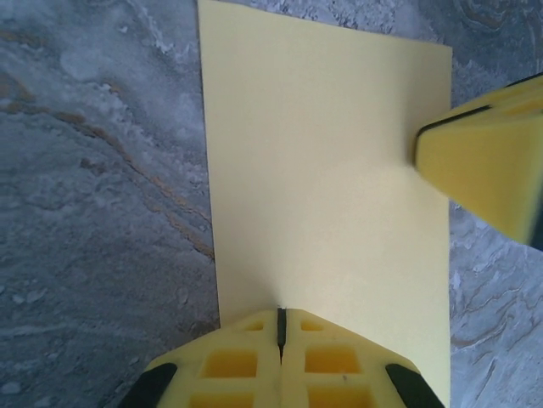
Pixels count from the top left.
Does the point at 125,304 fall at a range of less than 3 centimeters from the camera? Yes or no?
No
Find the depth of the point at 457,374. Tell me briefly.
I'd estimate 15.6 centimeters.
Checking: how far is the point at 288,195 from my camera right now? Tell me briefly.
Its depth is about 9.2 centimeters.
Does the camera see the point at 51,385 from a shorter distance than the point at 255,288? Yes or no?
Yes
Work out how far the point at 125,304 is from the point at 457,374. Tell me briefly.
15.7 centimeters
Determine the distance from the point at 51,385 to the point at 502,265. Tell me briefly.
I get 18.9 centimeters.
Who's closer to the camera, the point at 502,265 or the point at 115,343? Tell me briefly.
The point at 115,343.
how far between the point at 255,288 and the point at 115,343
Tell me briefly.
I get 3.6 centimeters.
